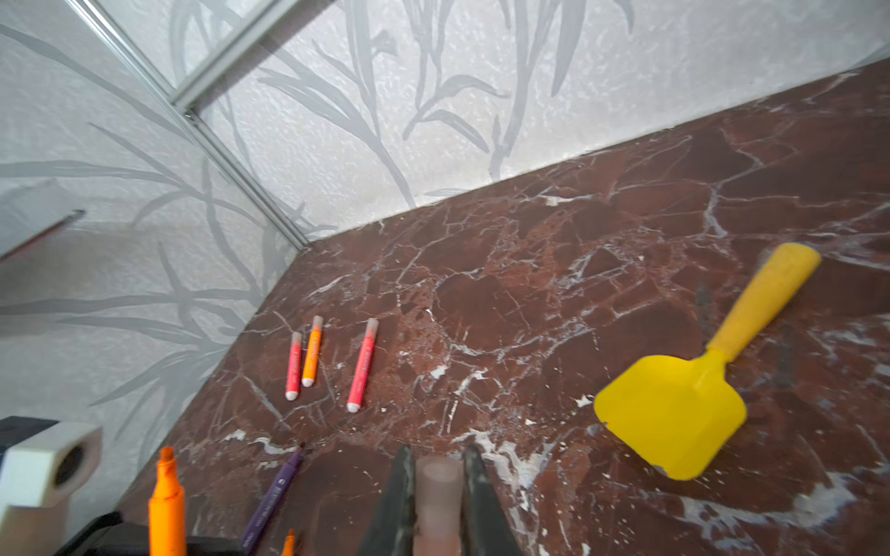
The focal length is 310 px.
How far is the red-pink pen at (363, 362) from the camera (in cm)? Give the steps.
True span ~ 13.1 cm
Edge pixels: (352, 412), (373, 319)
Apparent span = sqrt((373 - 352)**2 + (412 - 319)**2) = 95 px
Distance = focal length * true span / apparent span = 310 * 13.1 / 95 = 42.7 cm
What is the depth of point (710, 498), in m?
0.200
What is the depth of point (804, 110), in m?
0.360
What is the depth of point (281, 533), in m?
0.330
